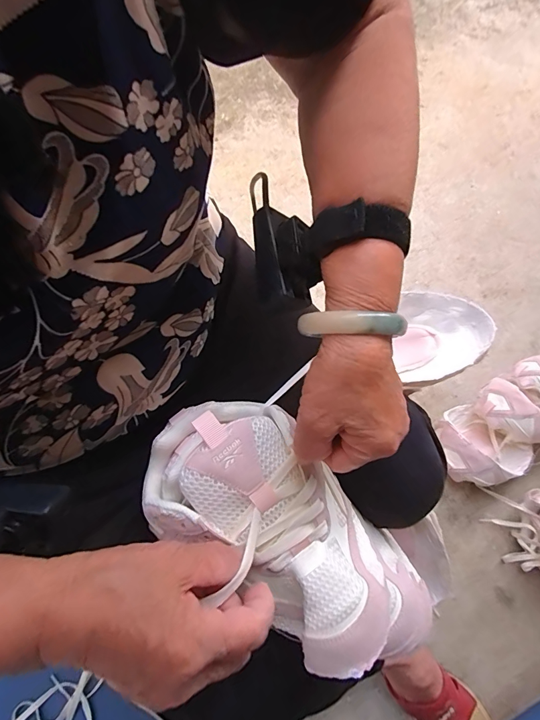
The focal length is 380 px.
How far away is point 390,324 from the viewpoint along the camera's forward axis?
21.7 cm

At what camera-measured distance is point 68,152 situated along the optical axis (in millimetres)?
165

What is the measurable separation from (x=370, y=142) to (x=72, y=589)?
0.282m

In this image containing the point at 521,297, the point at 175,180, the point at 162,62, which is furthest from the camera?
the point at 521,297

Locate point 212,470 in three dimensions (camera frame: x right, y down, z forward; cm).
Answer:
(-3.9, 7.5, 25.7)

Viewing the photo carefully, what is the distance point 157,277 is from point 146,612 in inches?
7.08

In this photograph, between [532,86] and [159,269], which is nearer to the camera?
[159,269]

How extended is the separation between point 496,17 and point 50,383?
2.042 meters

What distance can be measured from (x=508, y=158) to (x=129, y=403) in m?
1.355

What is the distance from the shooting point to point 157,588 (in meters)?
0.187

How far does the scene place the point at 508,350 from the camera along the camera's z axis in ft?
2.804

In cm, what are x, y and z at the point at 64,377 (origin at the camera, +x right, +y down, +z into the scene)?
(-12.9, 1.1, 23.9)

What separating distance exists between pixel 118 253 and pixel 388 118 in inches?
6.74

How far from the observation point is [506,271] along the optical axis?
3.071 ft

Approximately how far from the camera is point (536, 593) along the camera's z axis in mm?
654

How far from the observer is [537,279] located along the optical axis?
91.8 centimetres

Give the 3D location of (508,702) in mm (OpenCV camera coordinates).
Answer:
(364, 523, 582)

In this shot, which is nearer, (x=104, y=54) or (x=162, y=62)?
(x=104, y=54)

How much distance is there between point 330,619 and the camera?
9.70 inches

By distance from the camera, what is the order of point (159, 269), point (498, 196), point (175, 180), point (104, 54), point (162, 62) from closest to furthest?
point (104, 54), point (162, 62), point (175, 180), point (159, 269), point (498, 196)

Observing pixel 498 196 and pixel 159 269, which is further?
pixel 498 196

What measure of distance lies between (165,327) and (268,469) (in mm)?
126

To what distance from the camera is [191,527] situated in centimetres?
25.5
